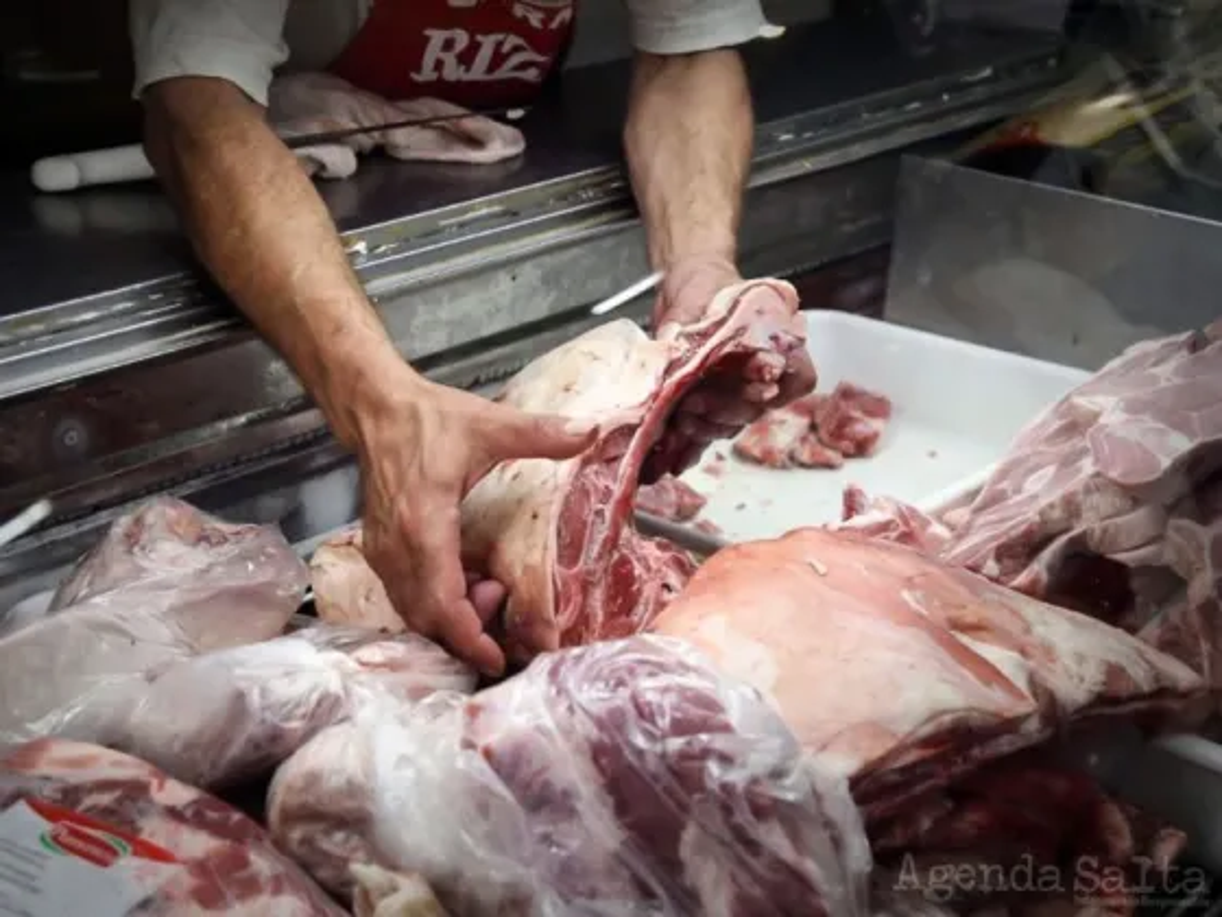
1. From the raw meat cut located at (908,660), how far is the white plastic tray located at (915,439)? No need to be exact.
0.7 metres
